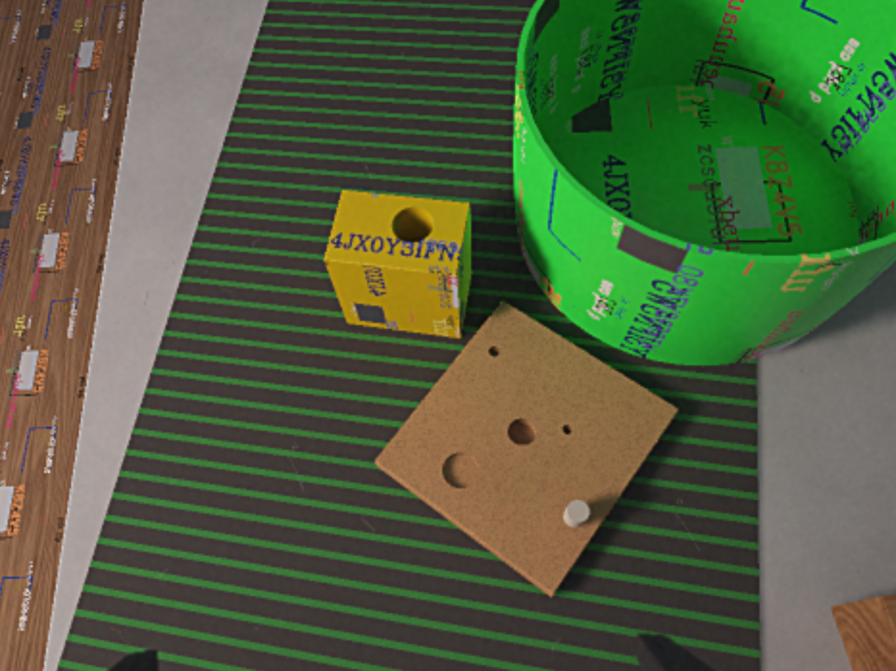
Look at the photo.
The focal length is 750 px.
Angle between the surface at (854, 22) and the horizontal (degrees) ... 88 degrees
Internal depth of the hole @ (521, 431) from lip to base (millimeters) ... 7 millimetres
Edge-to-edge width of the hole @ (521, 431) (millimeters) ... 14 millimetres
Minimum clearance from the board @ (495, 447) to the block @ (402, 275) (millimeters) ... 8 millimetres
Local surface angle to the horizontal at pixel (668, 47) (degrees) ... 86 degrees
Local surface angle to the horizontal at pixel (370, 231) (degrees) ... 0 degrees
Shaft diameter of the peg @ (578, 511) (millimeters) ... 10 millimetres
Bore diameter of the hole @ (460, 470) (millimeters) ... 18 millimetres
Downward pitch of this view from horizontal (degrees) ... 65 degrees
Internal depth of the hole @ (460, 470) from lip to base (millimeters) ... 4 millimetres
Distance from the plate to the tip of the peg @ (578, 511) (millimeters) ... 14 millimetres
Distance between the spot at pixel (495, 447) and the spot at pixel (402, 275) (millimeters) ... 95 millimetres
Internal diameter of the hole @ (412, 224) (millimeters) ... 20 millimetres
